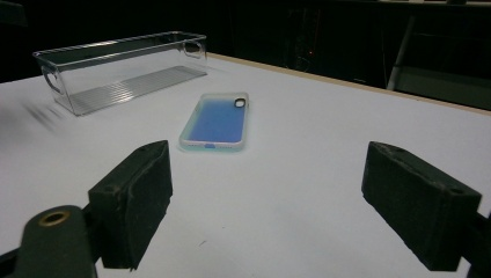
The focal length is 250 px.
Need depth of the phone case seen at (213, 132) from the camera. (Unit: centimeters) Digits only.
30.6
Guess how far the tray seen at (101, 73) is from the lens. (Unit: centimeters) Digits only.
35.2
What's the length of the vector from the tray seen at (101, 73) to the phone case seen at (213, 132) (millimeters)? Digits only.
190
